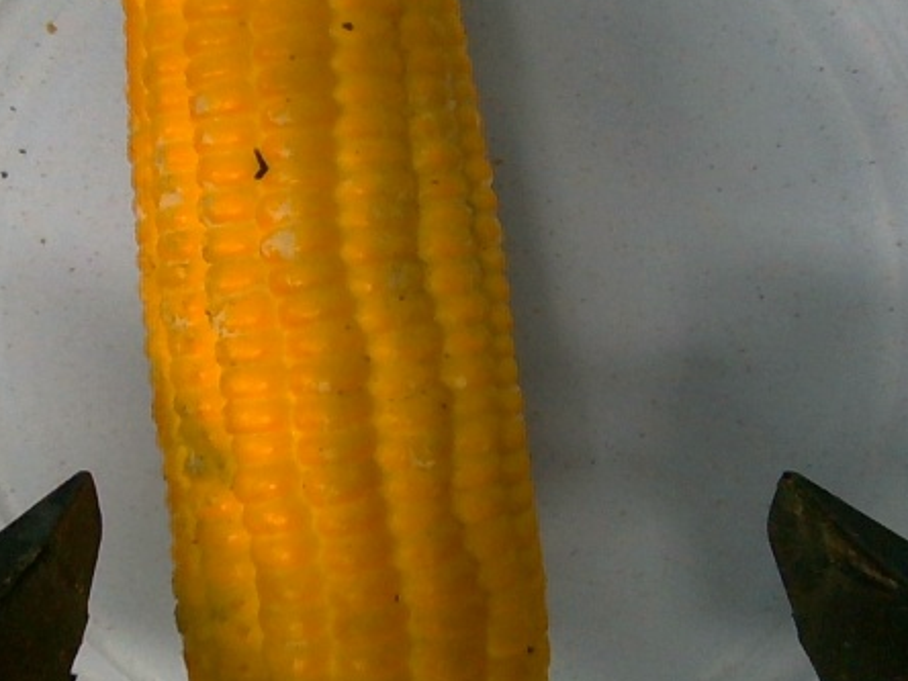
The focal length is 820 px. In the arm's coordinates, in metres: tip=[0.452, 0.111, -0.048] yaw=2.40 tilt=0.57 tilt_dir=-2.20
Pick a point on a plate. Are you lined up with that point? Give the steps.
Plate: at (735, 13)
Where the gripper would land: (416, 493)
Error right in the image ≈ 0.050 m
Error up in the image ≈ 0.073 m
Image right, in the arm's axes = (cos(yaw), sin(yaw)) = (cos(2.40), sin(2.40)) = (-0.737, 0.675)
Image up, in the arm's axes = (-sin(yaw), cos(yaw)) = (-0.675, -0.737)
Move = error right × image right + error up × image up = 0.050 × (-0.737, 0.675) + 0.073 × (-0.675, -0.737) = (-0.086, -0.020) m
Target = tip + move = (0.452, 0.111) + (-0.086, -0.020) = (0.366, 0.091) m
Distance to move = √((-0.086)² + (-0.020)²) = 0.088 m
Lined up (within 0.02 m)? 0.088 ≥ 0.02, so no
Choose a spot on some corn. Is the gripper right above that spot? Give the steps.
Corn: at (362, 612)
Where the gripper would land: (416, 493)
Error right in the image ≈ -0.006 m
Error up in the image ≈ -0.011 m
Image right, in the arm's axes = (cos(yaw), sin(yaw)) = (cos(2.40), sin(2.40)) = (-0.737, 0.675)
Image up, in the arm's axes = (-sin(yaw), cos(yaw)) = (-0.675, -0.737)
Move = error right × image right + error up × image up = -0.006 × (-0.737, 0.675) + (-0.011) × (-0.675, -0.737) = (0.012, 0.004) m
Target = tip + move = (0.452, 0.111) + (0.012, 0.004) = (0.464, 0.115) m
Distance to move = √(0.012² + 0.004²) = 0.013 m
Lined up (within 0.02 m)? 0.013 < 0.02, so yes
